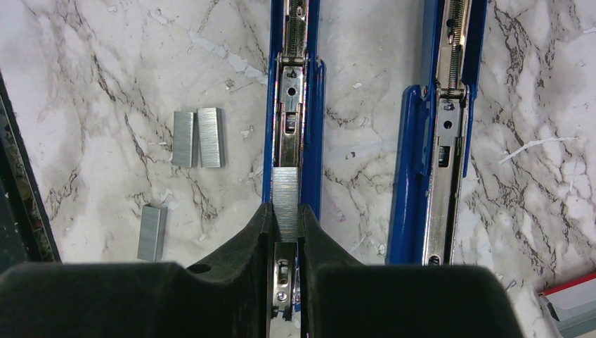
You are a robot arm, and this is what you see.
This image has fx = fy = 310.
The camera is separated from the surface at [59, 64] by 19.1 cm.
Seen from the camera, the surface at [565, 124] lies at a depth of 16.7 cm.
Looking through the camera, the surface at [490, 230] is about 17.8 cm away.
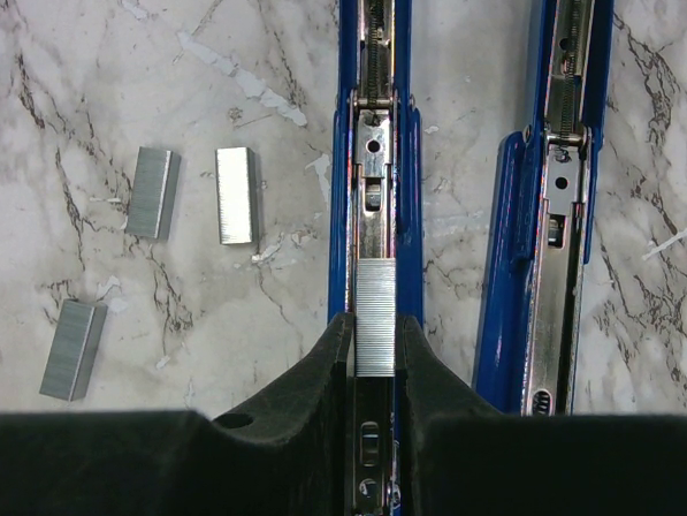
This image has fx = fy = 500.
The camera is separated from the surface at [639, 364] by 17.2 cm.
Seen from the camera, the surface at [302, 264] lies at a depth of 19.0 cm.
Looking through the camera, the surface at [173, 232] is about 19.7 cm away.
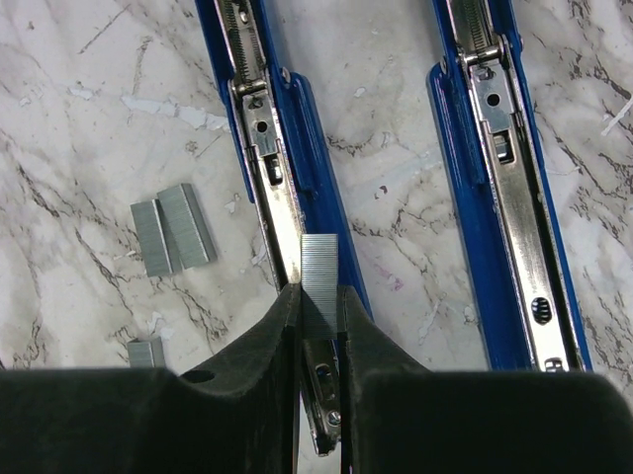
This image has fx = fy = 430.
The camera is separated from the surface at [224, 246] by 18.9 cm.
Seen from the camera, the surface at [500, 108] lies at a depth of 13.5 cm.
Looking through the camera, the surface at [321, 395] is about 15.2 cm away.
